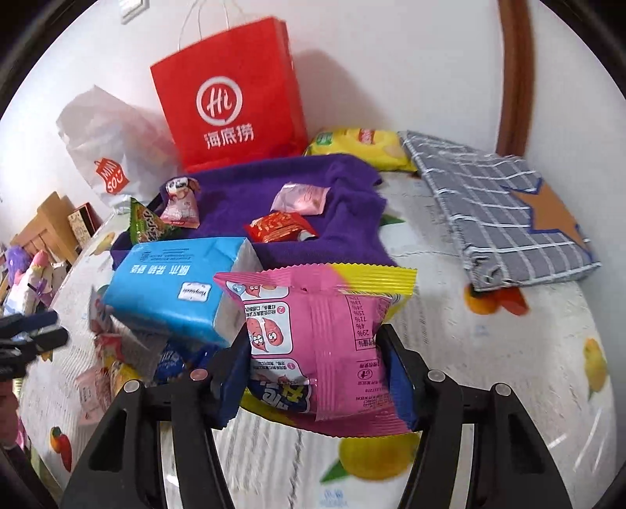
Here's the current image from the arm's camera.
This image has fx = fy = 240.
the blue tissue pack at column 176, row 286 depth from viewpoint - 16.2 centimeters
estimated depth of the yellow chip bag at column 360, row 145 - 35.4 centimeters
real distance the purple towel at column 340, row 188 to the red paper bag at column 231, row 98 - 22.9 centimeters
